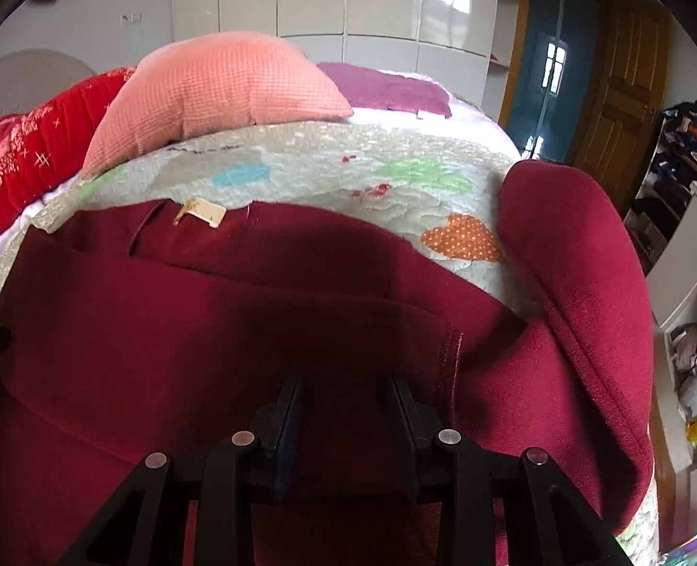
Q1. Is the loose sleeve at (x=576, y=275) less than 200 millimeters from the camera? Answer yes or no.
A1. Yes.

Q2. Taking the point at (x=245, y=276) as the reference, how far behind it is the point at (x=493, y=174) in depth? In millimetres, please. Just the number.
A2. 132

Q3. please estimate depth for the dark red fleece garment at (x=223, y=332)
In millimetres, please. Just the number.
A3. 130

